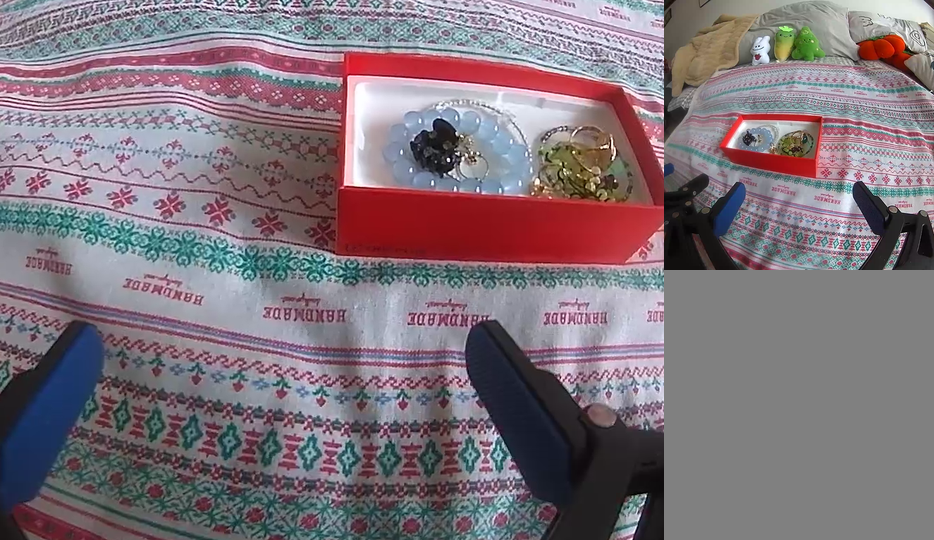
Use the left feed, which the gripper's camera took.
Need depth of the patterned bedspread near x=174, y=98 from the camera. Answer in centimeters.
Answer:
~25.0 centimeters
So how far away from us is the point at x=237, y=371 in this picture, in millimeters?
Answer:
~193 millimeters
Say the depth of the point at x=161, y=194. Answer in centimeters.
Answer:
~22.8 centimeters
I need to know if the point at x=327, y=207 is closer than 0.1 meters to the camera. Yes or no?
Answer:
No
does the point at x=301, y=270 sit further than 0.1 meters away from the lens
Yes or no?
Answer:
Yes
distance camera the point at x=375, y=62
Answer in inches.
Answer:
~8.6 inches
